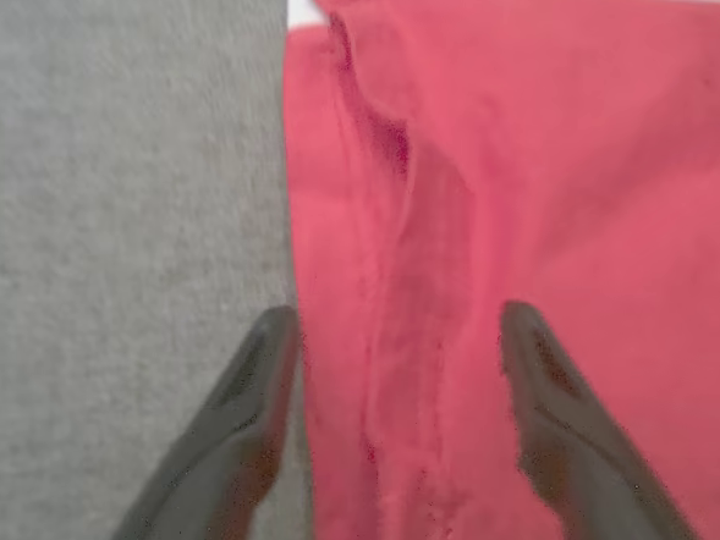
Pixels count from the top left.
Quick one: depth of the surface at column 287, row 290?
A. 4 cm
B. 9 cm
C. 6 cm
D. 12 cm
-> D.
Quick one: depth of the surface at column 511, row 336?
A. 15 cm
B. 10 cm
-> B.
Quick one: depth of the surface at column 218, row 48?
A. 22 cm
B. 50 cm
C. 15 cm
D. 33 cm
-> C.
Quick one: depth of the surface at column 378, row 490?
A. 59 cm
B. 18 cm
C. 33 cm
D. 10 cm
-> D.
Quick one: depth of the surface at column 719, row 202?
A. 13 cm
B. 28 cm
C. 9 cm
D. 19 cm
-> A.
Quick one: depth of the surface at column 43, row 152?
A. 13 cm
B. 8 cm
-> A.
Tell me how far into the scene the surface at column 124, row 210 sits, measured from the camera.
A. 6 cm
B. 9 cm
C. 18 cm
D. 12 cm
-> D.
